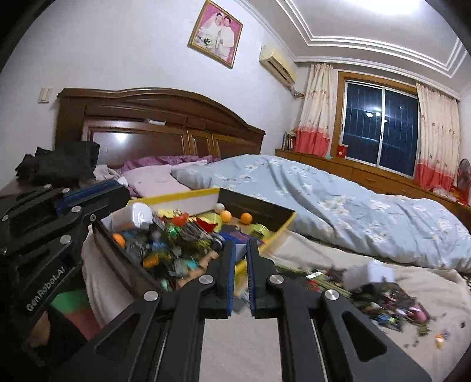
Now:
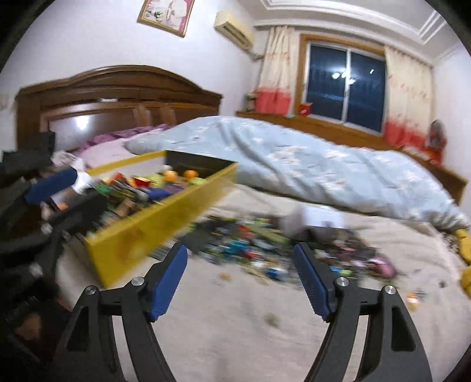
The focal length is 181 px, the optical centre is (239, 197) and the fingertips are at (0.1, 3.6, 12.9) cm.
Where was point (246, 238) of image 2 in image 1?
[317, 291]
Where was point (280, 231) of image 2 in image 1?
[341, 284]
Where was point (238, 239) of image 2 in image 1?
[309, 293]
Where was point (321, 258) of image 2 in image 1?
[374, 308]
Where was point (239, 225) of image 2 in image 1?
[308, 279]
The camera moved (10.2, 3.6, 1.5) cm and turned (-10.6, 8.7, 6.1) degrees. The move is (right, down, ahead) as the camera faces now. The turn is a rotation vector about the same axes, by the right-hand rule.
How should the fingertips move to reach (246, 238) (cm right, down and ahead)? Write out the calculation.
Same point in image 1: (317, 291)
Lens distortion: too large to triangulate
Estimated depth ≈ 31.8 cm
Right of the camera ≈ 1.3 cm
Down from the camera ≈ 7.4 cm
Offset = (right, down, depth) − fingertips = (1.3, 7.4, 31.8) − (0.1, 3.6, 12.9) = (1.2, 3.8, 18.9) cm
Between the fingers? no
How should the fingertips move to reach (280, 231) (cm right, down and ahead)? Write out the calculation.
Same point in image 1: (341, 284)
Lens distortion: too large to triangulate
Estimated depth ≈ 35.3 cm
Right of the camera ≈ 8.4 cm
Down from the camera ≈ 7.1 cm
Offset = (right, down, depth) − fingertips = (8.4, 7.1, 35.3) − (0.1, 3.6, 12.9) = (8.3, 3.5, 22.4) cm
Between the fingers? no
